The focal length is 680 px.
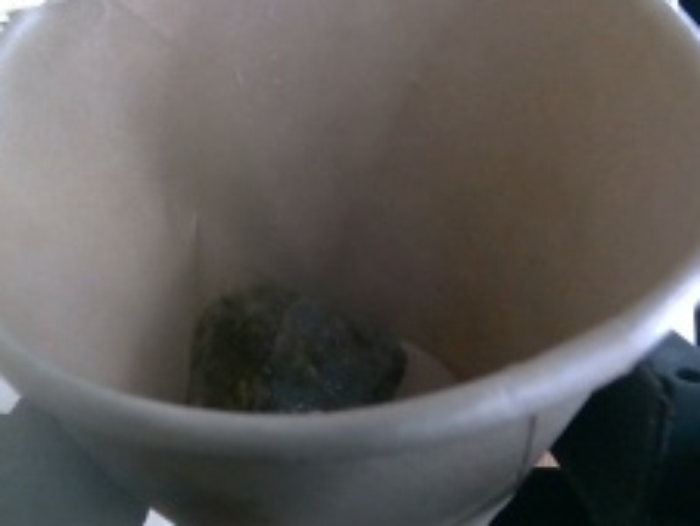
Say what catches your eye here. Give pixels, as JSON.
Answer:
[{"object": "cup", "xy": [331, 132]}, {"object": "dark tea bag", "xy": [294, 350]}]

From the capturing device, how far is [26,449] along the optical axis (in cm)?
6.4

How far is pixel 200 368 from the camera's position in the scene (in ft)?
0.41

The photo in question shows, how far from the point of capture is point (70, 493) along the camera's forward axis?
0.214ft

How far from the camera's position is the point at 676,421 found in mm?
72

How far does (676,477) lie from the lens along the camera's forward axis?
0.07 metres

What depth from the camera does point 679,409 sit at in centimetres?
7.2
